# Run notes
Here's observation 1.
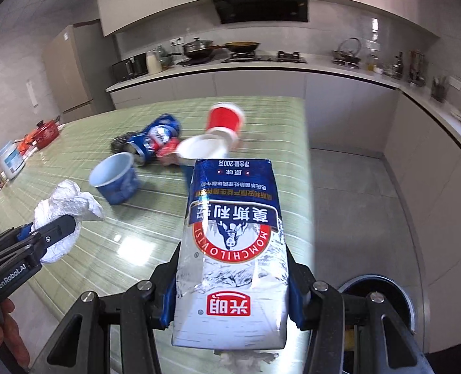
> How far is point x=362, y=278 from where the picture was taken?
32.1cm
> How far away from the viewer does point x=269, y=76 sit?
140.4cm
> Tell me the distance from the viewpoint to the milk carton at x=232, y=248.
8.4cm
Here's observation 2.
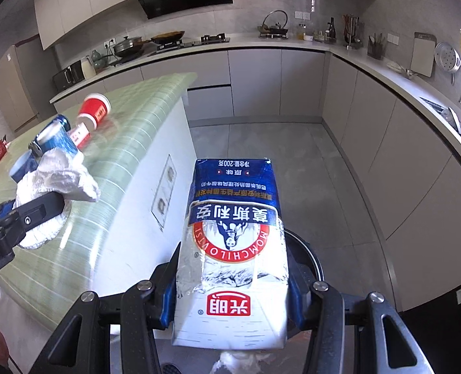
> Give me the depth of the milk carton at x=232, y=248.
8.2cm
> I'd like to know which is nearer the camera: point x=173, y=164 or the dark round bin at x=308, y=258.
the dark round bin at x=308, y=258
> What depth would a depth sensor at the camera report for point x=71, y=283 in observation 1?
18.6cm
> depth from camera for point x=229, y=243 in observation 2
8.4cm
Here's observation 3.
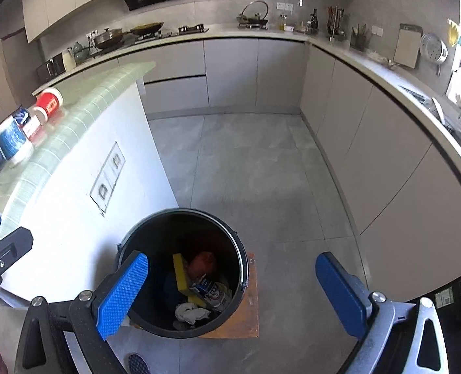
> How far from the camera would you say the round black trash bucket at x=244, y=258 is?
31.4cm
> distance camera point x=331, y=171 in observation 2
137.0cm
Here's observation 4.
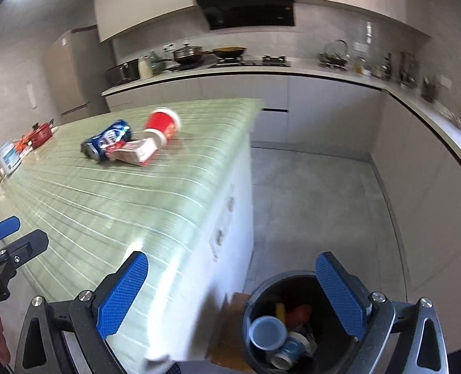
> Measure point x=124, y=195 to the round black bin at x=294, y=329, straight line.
49.3cm
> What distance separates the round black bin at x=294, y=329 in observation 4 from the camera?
39.4cm
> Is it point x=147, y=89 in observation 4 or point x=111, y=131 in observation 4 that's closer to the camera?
point x=111, y=131 in observation 4
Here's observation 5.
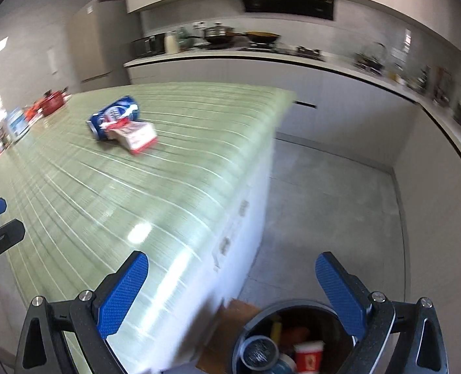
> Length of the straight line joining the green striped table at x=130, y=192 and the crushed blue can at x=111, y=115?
20.1cm
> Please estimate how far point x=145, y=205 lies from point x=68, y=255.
12.3cm
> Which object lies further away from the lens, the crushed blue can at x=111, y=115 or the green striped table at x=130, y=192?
the crushed blue can
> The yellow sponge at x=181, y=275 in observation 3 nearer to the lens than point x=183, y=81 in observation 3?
yes
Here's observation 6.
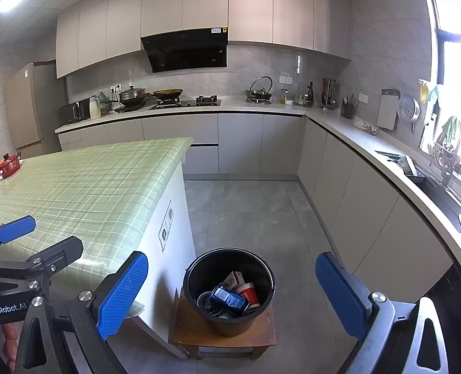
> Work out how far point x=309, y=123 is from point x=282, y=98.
57.6cm
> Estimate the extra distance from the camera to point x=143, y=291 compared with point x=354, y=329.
35.4cm
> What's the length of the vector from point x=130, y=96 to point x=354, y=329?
238.1cm
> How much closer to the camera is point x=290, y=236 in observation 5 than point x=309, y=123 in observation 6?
59.0cm
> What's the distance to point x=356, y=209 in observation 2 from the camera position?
113.8cm
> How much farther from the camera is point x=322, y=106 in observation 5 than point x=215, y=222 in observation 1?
130.8cm
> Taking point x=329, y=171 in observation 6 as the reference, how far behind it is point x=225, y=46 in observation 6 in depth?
28.7cm
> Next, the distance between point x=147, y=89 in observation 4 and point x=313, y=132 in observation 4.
166.3cm
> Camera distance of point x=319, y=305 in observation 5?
29.1cm
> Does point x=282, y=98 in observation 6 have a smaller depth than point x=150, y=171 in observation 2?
no
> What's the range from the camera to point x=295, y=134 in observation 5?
169.6cm
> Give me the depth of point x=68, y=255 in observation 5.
17.4cm
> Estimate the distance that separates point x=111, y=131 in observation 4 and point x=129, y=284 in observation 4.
42.3cm
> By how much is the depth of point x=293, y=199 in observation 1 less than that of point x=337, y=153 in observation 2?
124.4cm
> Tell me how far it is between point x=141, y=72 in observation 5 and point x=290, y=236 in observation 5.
216.1cm
